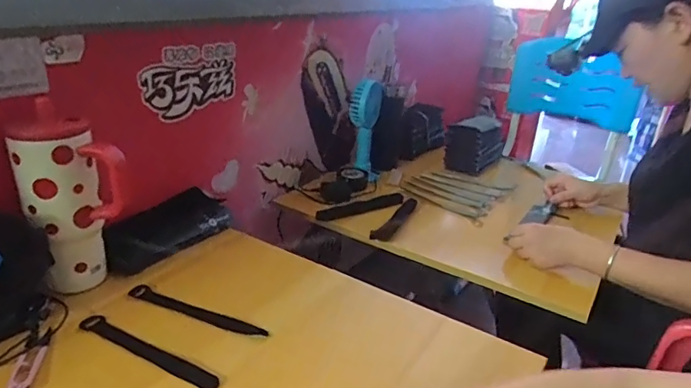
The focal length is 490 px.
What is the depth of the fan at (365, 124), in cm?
106.7
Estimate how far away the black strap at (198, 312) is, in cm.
59.7
